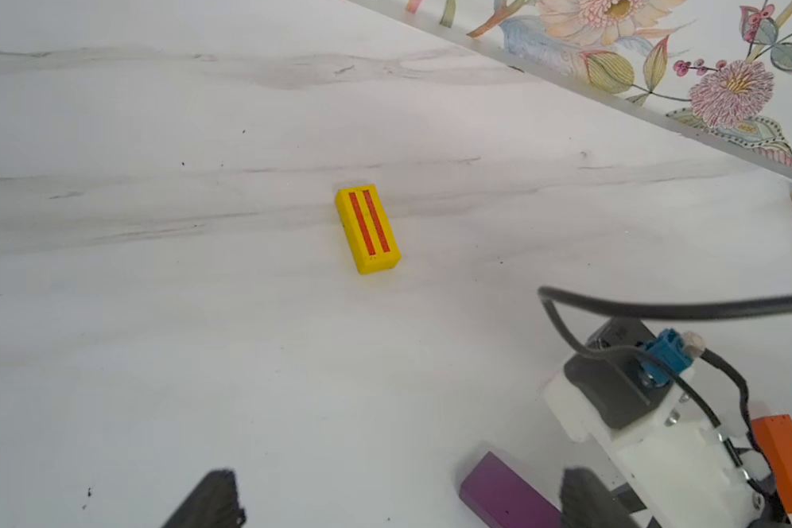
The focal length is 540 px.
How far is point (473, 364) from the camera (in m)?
0.359
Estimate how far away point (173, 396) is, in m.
0.290
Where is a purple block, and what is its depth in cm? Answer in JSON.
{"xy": [500, 498], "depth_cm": 31.0}
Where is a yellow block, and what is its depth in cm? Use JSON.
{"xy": [368, 229], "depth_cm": 36.7}
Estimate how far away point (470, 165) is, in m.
0.449
